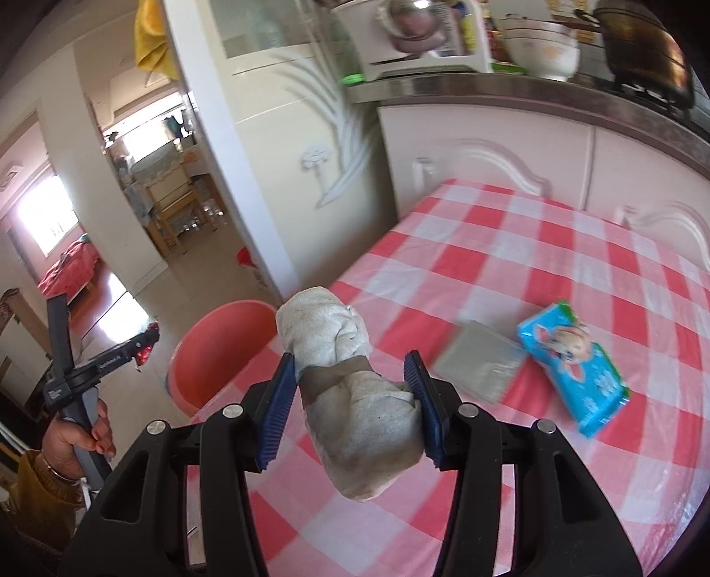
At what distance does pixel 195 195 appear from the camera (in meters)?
1.918

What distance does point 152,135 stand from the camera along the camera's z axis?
2.976m

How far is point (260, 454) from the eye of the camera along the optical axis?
0.063 m

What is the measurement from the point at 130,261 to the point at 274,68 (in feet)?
6.917

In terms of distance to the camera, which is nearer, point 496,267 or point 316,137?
point 496,267

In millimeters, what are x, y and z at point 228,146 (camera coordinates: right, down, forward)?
(-185, -216, 337)

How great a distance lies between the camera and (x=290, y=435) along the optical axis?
20.1cm

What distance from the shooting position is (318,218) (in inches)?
22.41

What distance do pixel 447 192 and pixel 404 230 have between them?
0.432ft

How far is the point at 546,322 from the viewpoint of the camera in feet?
0.634

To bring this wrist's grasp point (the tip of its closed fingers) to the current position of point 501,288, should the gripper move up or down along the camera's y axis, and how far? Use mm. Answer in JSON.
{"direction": "up", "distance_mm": 38}

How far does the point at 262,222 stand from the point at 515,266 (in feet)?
1.265

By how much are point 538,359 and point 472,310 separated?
8.4cm

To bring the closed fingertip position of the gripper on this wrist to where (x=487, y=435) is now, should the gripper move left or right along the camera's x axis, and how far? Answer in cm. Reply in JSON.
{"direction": "right", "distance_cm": 3.6}

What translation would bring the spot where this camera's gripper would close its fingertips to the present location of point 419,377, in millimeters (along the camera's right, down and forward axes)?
(24, -4, -34)

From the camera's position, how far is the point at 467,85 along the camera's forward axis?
0.973 ft

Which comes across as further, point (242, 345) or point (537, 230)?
point (242, 345)

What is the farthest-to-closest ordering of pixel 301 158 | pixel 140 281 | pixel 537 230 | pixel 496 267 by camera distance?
1. pixel 140 281
2. pixel 301 158
3. pixel 537 230
4. pixel 496 267

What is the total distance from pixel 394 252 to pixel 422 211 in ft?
0.347

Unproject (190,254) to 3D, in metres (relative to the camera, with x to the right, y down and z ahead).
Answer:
(-1.312, -0.282, 1.921)

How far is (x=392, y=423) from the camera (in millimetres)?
78

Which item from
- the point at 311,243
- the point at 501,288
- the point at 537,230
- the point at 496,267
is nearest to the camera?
the point at 501,288

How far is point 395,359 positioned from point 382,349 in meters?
0.016

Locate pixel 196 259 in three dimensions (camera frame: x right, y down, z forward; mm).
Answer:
(-1175, -230, 1820)

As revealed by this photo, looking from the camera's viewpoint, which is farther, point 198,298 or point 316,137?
point 198,298

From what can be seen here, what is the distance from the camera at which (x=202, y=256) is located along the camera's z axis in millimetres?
1833

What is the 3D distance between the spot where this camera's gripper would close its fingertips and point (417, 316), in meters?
0.144
